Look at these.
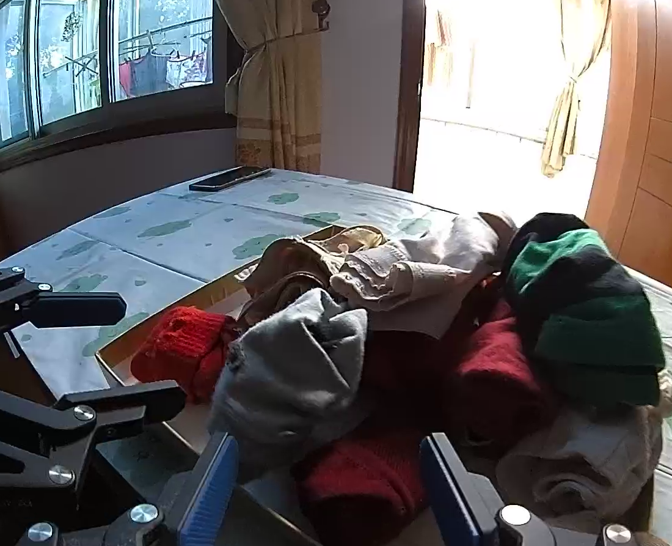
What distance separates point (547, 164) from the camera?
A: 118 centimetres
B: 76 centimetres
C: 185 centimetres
C
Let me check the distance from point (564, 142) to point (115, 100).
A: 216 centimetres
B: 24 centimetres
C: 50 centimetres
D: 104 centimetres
A
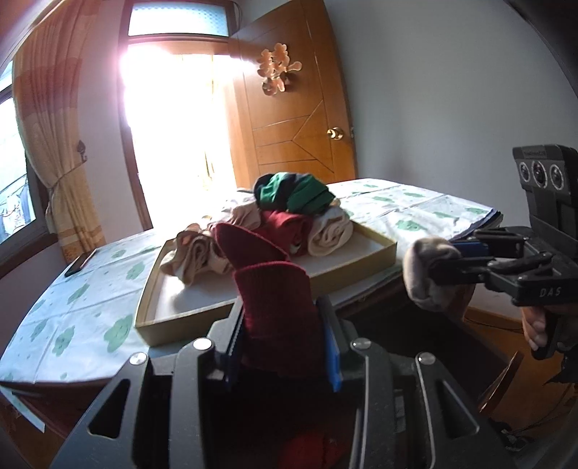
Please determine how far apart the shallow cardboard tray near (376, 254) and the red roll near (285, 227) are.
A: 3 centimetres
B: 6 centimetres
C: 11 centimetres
C
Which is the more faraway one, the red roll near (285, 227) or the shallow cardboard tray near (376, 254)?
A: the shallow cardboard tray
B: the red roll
B
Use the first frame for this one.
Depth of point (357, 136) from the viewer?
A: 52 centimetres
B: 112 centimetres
B
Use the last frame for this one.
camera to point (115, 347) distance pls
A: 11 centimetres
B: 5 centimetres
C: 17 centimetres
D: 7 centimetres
C
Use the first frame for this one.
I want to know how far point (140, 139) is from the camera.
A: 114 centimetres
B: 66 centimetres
A
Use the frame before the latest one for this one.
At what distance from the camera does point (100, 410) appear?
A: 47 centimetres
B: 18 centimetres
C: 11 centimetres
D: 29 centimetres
C
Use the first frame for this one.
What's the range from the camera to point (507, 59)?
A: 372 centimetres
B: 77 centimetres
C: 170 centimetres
C
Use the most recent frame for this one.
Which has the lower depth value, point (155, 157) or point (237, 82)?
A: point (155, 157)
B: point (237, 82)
B
